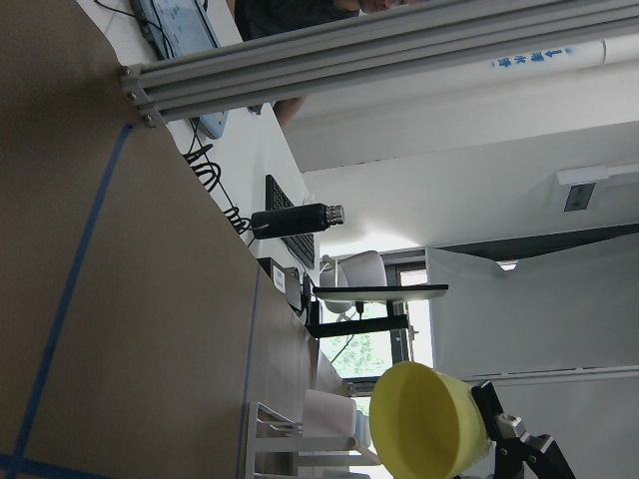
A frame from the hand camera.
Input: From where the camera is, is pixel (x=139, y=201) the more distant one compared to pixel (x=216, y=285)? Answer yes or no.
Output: No
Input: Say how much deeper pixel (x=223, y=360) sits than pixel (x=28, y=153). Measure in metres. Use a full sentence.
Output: Behind pixel (x=28, y=153), at a greater camera distance, sits pixel (x=223, y=360), by 0.269 m.
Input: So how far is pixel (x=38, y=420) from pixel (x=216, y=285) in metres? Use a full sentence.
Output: The Euclidean distance from pixel (x=38, y=420) to pixel (x=216, y=285) measures 0.327 m.
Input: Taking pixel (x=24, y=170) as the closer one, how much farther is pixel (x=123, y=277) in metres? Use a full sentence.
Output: The distance from the camera to pixel (x=123, y=277) minus the distance to pixel (x=24, y=170) comes out to 0.098 m.
